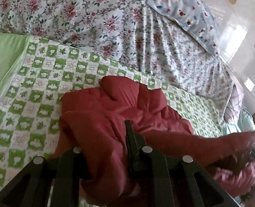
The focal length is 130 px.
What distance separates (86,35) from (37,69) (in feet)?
0.679

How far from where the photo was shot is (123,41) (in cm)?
45.7

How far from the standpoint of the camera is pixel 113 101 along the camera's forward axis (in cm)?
36.1

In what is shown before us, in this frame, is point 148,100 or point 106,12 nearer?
point 106,12

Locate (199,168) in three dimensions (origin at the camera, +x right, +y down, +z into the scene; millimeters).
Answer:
(45, 40, 66)

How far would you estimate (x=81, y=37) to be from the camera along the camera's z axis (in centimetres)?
40.0

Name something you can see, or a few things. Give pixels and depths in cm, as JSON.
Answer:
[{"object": "grey bear-print pillow", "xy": [181, 2], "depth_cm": 40.1}, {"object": "red padded garment", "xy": [118, 104], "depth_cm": 35.5}, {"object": "green-and-white checked bedspread", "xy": [32, 87], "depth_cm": 31.6}, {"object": "rolled floral quilt", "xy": [67, 0], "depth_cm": 29.5}]

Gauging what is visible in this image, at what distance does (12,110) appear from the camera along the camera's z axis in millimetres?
242

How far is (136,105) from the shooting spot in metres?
0.442

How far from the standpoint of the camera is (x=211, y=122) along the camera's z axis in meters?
0.730

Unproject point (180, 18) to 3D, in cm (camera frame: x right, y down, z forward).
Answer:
(23.9, -35.2, 45.4)

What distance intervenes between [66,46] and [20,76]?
7.69 inches

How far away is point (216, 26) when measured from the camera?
0.511 m

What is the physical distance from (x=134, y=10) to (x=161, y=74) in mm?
339

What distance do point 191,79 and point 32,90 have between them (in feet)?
2.563

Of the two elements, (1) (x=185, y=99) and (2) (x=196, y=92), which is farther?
(2) (x=196, y=92)

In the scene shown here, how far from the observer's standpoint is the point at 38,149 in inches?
9.16

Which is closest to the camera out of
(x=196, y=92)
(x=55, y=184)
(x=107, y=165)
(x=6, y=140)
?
(x=55, y=184)
